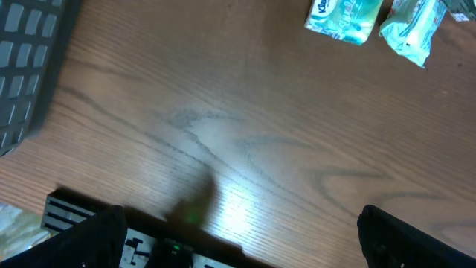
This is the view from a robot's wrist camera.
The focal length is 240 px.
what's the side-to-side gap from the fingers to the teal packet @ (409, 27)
7.2 in right to line up with the teal packet @ (409, 27).
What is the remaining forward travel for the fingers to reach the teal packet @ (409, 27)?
Roughly 8.3 in ahead of the tips.
